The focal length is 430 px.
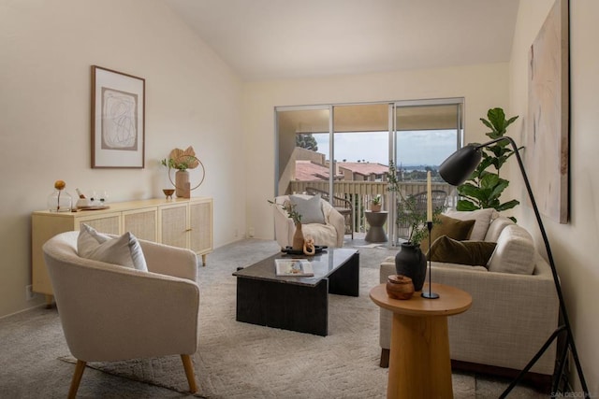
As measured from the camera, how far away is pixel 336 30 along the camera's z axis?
5.09 metres

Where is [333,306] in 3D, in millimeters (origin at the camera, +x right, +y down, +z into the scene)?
(275, 867, 3428)

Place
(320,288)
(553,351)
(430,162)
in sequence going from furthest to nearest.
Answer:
(430,162), (320,288), (553,351)

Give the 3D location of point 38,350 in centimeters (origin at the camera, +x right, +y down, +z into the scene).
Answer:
(-158, 92, 258)

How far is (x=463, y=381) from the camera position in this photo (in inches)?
86.8

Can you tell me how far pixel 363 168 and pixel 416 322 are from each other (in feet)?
15.8

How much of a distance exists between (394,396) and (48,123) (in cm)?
332

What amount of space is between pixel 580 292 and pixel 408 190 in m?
4.10

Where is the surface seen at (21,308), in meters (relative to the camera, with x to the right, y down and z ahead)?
(-2.16, 0.85, 3.32)

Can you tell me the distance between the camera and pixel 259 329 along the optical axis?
9.68 feet

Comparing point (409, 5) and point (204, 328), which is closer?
point (204, 328)

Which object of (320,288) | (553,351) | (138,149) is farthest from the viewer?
(138,149)

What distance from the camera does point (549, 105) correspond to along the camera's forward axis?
2.57 metres

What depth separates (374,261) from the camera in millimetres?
5176

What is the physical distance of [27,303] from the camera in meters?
3.36

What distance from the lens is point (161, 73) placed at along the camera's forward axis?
15.9ft

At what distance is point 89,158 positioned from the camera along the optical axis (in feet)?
12.9

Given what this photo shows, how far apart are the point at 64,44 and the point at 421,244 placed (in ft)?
11.1

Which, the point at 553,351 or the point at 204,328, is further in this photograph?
the point at 204,328

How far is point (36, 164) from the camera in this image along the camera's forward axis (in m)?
3.41

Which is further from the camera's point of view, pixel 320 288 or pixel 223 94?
pixel 223 94

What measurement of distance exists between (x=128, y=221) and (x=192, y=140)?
197cm

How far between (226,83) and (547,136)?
460 cm
